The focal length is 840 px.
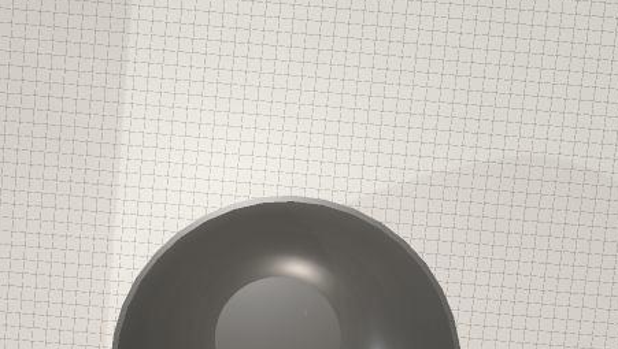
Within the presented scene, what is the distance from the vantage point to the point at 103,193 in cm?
49.1

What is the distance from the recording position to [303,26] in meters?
0.496

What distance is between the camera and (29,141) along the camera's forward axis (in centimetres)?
48.4

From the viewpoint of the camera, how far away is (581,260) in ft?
1.713

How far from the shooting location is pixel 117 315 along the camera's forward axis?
49.6cm

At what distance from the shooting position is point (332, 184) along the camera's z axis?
50.4 cm

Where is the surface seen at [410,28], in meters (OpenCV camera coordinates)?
(0.059, -0.086, 0.503)

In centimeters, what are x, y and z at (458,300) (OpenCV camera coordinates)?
(8.9, 7.6, 51.6)

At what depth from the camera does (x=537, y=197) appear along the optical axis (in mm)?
517

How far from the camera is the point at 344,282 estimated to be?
1.638 ft

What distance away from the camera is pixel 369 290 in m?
0.494
